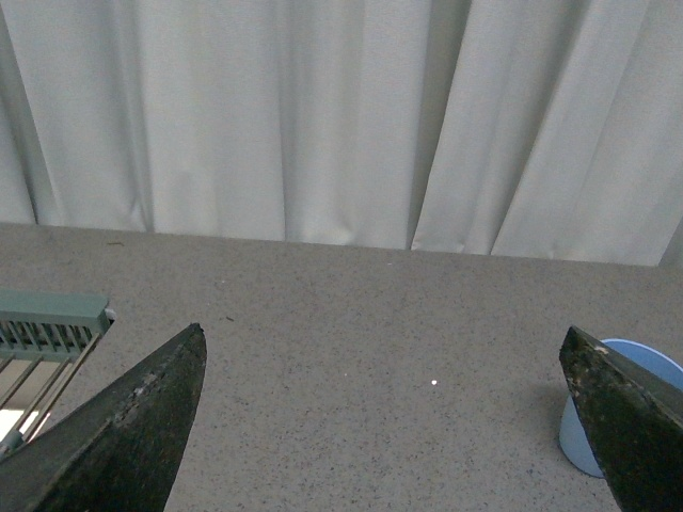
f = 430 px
Question: How far is point (x=490, y=300) from me, looking through this camera, in mm? Digits only.
Answer: 570

Question: Which is at less depth: point (x=180, y=250) or point (x=153, y=355)?
Answer: point (x=153, y=355)

Question: Between point (x=300, y=286) and point (x=57, y=370), which is at greater depth?
Answer: point (x=300, y=286)

Question: Let me know the depth of point (x=231, y=338). Answer in mm. Digits only.
Answer: 481

Question: Could you check if point (x=266, y=433) is closer to the camera than 700 millimetres? Yes or no?
Answer: yes

Question: Measure how far point (x=300, y=286) and point (x=266, y=433) are from each other. Answer in mm. Digits only.
Answer: 222

Question: Compute the norm of the vector from point (x=180, y=250) to point (x=153, y=355). Answer in mm. Digits only.
Answer: 579

